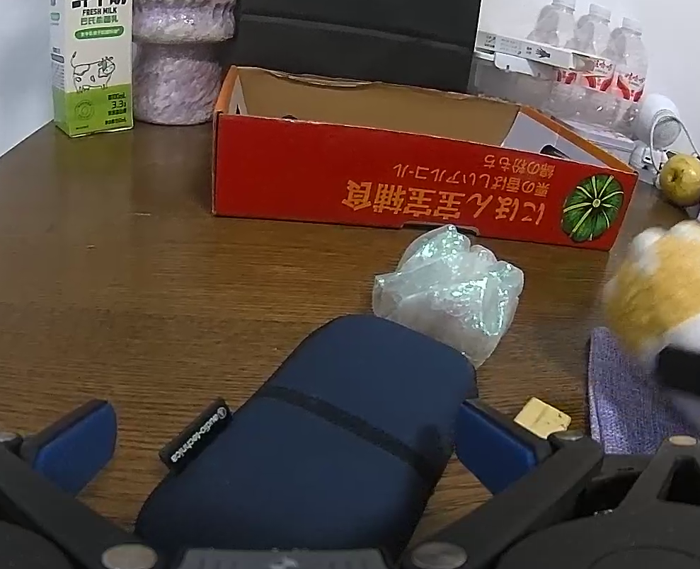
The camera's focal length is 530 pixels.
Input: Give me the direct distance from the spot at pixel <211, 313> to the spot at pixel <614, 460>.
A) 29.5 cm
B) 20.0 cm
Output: B
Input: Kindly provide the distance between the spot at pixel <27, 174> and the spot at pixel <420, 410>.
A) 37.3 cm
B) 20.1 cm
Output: A
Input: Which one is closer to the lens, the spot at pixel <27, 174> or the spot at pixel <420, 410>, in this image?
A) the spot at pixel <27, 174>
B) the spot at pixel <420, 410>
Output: B
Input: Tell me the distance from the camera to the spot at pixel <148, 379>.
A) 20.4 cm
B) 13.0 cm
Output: A
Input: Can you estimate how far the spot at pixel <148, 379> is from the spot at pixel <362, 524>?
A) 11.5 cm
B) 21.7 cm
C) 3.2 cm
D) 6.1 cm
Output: A
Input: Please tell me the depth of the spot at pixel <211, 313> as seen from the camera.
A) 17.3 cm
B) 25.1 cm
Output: B
